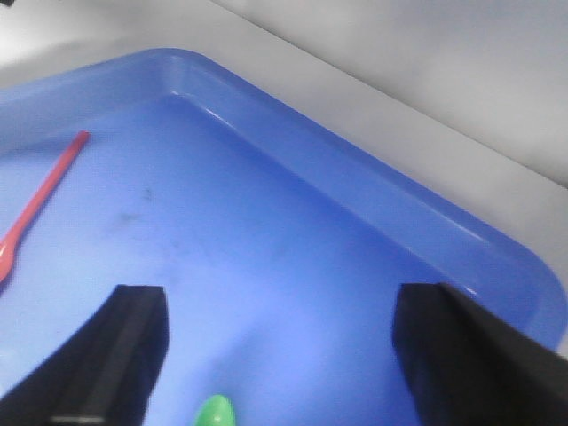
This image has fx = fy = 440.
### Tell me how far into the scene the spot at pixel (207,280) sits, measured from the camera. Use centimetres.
roughly 22.7 cm

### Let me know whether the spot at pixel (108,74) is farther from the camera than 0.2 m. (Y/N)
Y

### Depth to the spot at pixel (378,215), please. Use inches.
roughly 10.5 in

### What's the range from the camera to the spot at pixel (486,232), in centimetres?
roughly 23.8 cm

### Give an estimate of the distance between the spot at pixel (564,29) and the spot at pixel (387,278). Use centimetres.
roughly 21.5 cm

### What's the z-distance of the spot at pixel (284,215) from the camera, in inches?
roughly 10.5 in

